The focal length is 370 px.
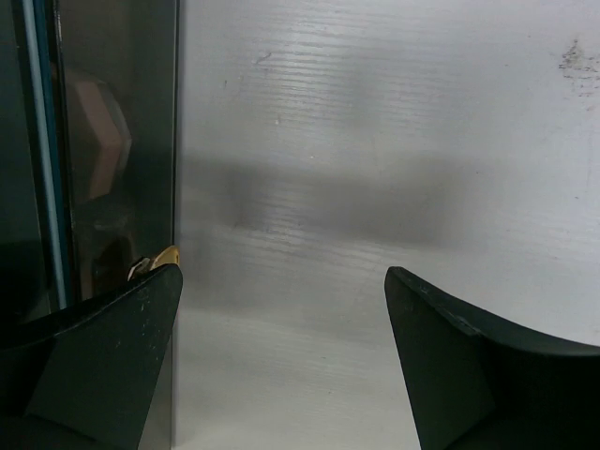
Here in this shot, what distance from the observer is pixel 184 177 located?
0.19 meters

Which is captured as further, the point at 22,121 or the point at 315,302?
the point at 315,302

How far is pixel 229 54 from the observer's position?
0.548ft

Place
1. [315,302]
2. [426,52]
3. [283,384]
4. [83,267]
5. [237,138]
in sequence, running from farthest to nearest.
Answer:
[283,384], [315,302], [237,138], [426,52], [83,267]

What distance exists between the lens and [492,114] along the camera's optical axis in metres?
0.16

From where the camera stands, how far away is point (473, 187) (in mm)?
173

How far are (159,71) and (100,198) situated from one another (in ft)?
0.21

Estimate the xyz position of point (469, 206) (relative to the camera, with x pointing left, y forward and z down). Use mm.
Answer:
(-84, 176, -12)

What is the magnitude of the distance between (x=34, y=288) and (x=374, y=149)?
0.14 m

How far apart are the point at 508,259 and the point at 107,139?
0.19 m

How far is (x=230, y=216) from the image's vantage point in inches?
7.66

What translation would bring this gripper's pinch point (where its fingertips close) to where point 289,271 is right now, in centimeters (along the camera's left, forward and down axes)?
(-0.2, 5.2, 0.5)

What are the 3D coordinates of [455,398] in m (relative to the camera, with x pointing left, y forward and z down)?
(-0.038, 0.086, 0.040)

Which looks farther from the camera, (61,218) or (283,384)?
(283,384)

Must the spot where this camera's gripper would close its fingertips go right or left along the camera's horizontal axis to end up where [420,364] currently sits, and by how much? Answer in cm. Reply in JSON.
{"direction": "right", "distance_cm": 4.3}

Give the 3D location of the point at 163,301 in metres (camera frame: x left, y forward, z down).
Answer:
(0.048, 0.132, 0.026)

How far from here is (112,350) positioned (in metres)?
0.10

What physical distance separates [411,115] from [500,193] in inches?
2.23

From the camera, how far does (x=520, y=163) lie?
16.7 cm

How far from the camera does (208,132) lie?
18.1cm

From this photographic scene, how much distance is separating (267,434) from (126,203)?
181 mm

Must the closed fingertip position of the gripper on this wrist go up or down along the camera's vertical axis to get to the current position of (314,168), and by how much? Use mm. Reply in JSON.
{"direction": "up", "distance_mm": 48}

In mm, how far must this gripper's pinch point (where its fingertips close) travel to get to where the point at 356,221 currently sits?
56

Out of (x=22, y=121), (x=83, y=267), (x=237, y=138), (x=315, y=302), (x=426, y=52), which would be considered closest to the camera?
(x=22, y=121)

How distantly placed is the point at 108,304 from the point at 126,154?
0.254 ft

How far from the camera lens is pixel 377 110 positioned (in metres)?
0.17

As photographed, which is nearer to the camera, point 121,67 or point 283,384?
point 121,67
